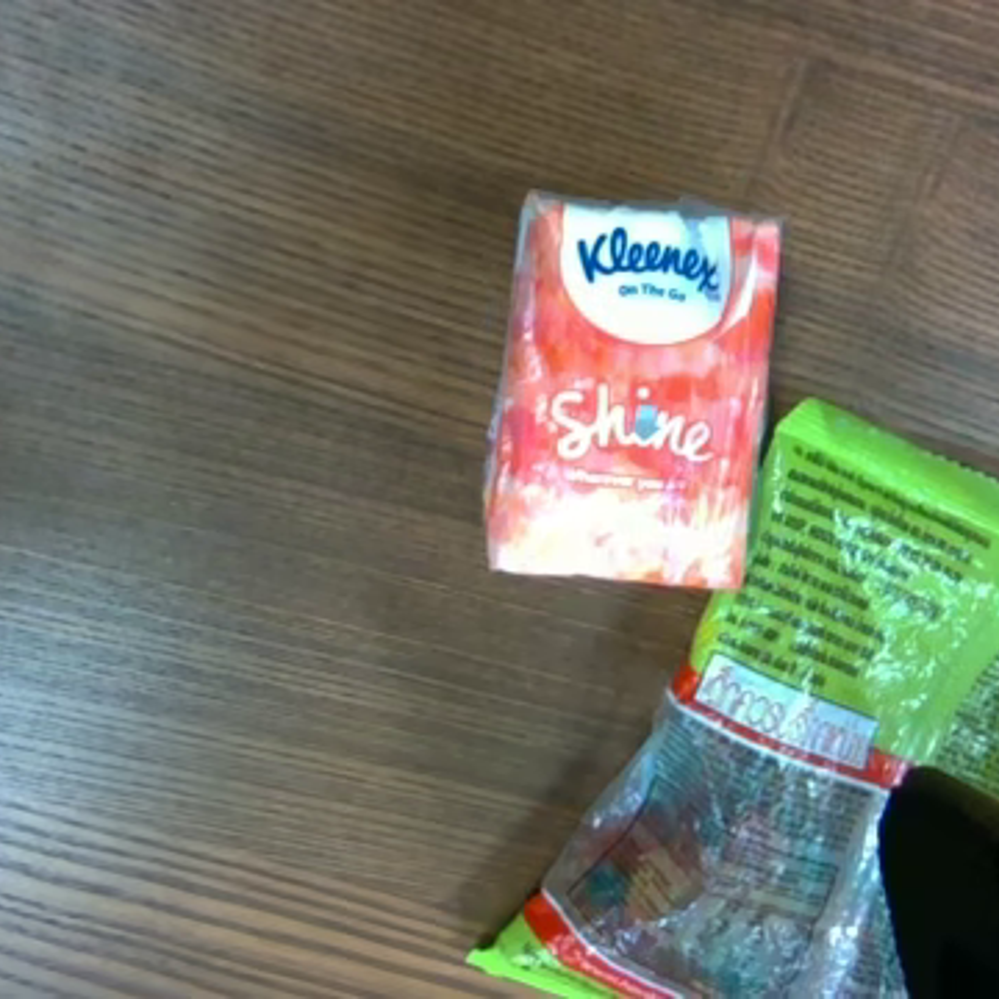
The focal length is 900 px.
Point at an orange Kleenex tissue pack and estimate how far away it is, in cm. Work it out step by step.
Location: (639, 389)
Edges: (612, 578), (649, 208)
Size in the image = sqrt((649 - 612)^2 + (578 - 208)^2) = 372 px
Real size ≈ 7.2 cm
Depth = focal length * real size / size in the image = 900 * 7.2 / 372 = 17.4 cm
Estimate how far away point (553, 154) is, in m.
0.20
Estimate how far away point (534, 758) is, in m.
0.23
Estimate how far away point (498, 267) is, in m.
0.20
